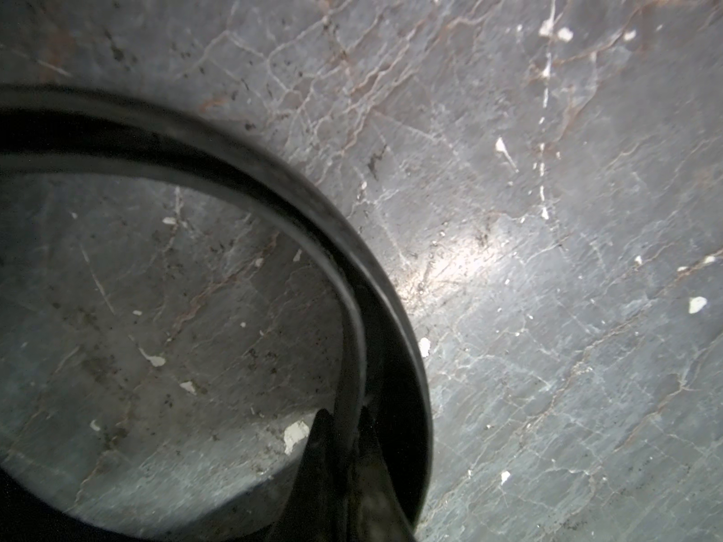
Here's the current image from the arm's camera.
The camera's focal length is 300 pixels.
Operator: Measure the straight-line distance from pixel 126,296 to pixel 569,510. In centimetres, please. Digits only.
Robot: 19.1
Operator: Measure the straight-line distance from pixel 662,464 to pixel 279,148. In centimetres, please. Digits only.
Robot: 20.3
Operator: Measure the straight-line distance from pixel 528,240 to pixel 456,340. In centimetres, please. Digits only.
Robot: 3.8
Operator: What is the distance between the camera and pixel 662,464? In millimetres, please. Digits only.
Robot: 147
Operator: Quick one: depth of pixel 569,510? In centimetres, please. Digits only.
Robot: 14.3
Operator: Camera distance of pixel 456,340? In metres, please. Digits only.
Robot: 0.105
